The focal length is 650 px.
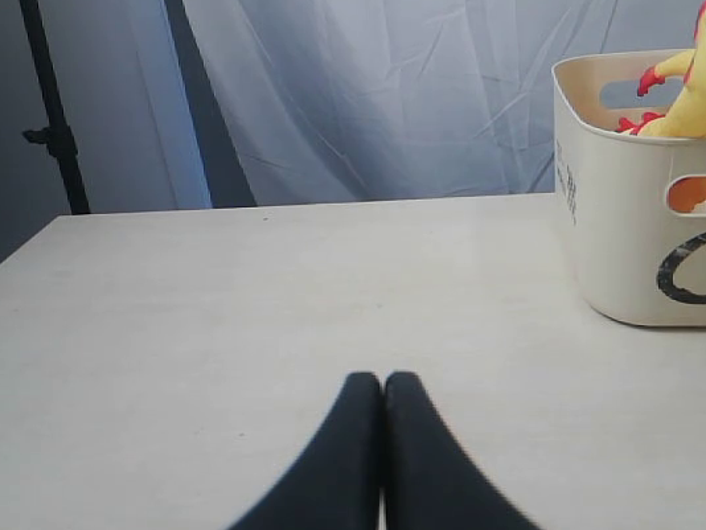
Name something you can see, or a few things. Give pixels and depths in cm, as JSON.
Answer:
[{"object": "dark stand pole", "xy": [49, 89], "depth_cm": 79.8}]

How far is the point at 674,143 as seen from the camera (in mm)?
378

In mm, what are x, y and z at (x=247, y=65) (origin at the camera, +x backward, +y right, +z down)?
(-908, -146, -279)

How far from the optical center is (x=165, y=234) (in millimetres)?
685

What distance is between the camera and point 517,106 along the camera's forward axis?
79.7 centimetres

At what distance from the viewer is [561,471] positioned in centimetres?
35.5

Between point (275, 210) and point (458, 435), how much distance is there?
391 millimetres

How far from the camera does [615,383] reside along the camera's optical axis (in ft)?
1.35

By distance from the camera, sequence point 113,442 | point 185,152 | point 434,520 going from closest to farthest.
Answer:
point 434,520 < point 113,442 < point 185,152

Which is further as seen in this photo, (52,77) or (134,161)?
(134,161)

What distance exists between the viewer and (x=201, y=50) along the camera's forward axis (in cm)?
92.2

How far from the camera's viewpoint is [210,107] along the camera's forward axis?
105.5 centimetres

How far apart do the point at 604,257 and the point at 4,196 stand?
3.273ft

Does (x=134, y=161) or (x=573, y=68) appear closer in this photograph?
(x=573, y=68)

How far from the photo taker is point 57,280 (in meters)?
0.61

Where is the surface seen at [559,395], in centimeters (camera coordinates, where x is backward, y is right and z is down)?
(-40.7, 13.0, 8.2)

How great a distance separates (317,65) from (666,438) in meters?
0.65

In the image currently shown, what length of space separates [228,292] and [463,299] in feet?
0.66
